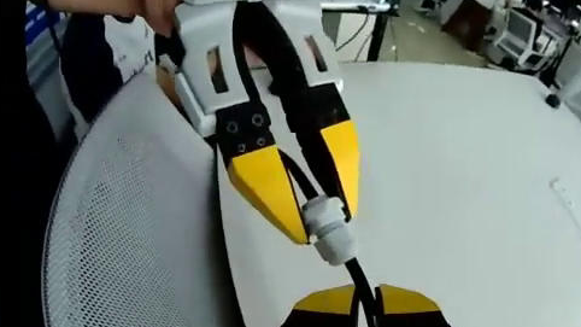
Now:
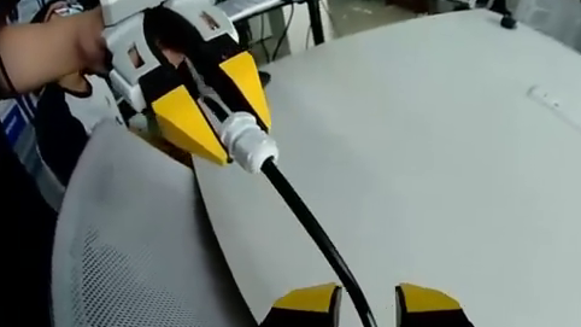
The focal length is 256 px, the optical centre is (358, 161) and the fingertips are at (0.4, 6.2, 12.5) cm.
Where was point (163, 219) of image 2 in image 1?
[174, 203]
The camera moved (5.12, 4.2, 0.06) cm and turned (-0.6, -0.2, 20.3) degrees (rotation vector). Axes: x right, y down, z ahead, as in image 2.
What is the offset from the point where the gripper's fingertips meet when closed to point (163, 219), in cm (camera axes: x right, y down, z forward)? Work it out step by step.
Match in image 1: (174, 203)
Lens distortion: too large to triangulate
Depth ≈ 22.6 cm
Right of the camera ≈ -22.3 cm
Down from the camera ≈ 6.5 cm
From the fingertips = (right, down, depth) − fingertips = (-22.3, 6.5, 22.6) − (0.4, 6.2, 12.5) = (-22.7, 0.3, 10.1) cm
Is that point where the fingertips would close? no
